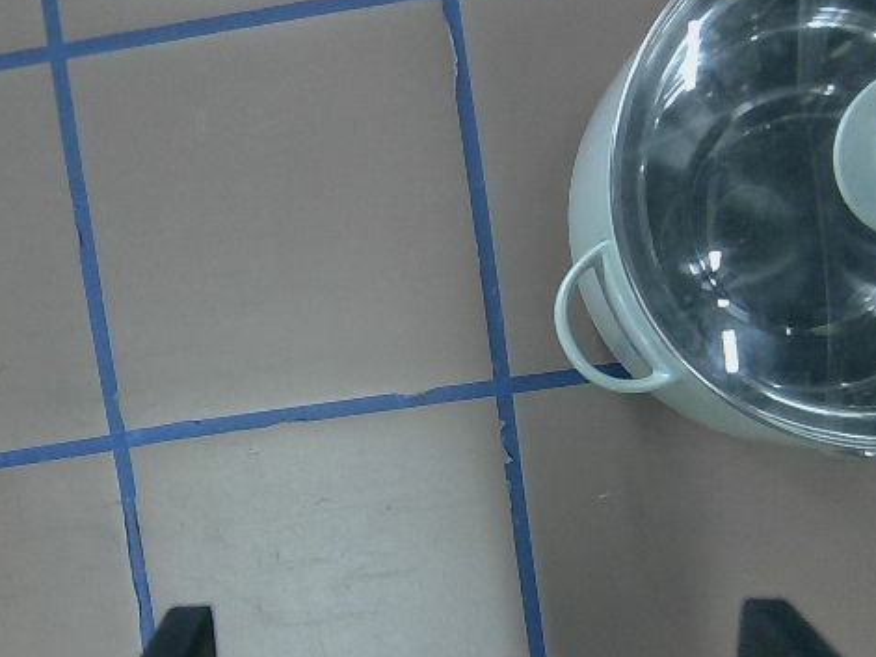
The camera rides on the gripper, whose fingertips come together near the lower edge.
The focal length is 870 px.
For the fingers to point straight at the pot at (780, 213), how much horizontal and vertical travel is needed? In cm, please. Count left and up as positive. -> [-17.0, 8.1]
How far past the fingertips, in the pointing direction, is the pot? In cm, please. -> 31.4
